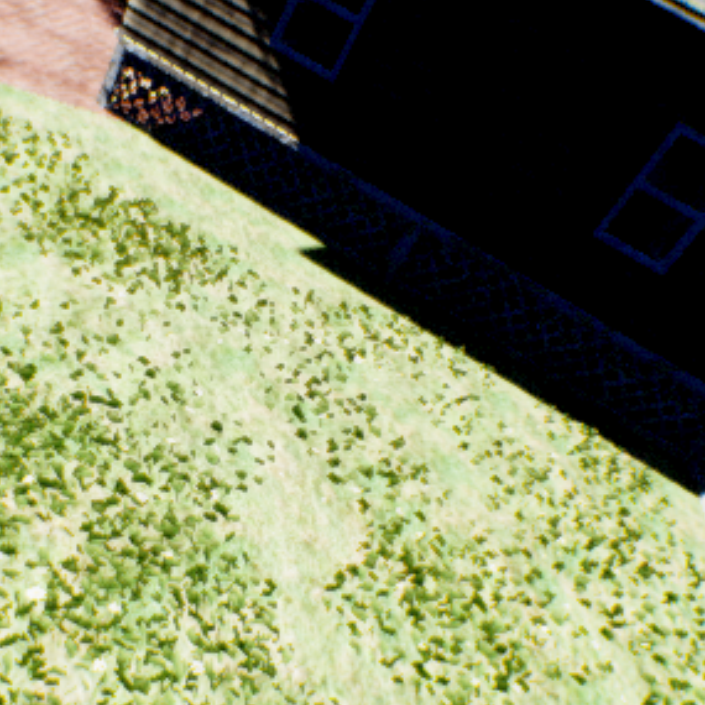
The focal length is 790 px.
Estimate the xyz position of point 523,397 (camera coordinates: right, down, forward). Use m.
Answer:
(2.14, 0.62, 10.81)

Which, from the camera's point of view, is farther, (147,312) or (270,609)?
(147,312)

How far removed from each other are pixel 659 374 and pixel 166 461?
8.04 m

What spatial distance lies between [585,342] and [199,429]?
273 inches

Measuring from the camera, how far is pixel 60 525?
469 cm

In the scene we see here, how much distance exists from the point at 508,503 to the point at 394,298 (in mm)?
4176

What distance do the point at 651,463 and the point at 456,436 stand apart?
3767mm

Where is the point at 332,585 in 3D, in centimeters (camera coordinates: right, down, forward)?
(-16, 166, 557)

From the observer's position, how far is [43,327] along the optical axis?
6.34 metres

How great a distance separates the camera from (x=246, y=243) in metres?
10.3

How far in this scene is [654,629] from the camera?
296 inches

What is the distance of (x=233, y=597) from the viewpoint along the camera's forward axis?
494cm

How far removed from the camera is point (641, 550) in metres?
8.73

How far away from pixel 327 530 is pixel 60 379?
7.87 feet

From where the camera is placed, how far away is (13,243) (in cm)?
720

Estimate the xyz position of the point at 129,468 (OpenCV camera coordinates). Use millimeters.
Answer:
(-1610, 844, 5461)

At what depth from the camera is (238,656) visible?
4.63 meters

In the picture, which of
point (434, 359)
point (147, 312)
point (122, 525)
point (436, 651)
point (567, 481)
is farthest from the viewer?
point (434, 359)

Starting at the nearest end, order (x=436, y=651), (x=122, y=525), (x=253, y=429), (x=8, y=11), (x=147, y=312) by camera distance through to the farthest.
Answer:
1. (x=122, y=525)
2. (x=436, y=651)
3. (x=253, y=429)
4. (x=147, y=312)
5. (x=8, y=11)

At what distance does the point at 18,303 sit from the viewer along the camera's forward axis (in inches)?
253

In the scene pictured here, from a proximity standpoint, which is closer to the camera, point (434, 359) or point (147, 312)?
point (147, 312)

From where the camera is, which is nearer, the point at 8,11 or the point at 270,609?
the point at 270,609

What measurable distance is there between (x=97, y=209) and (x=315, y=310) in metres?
2.81
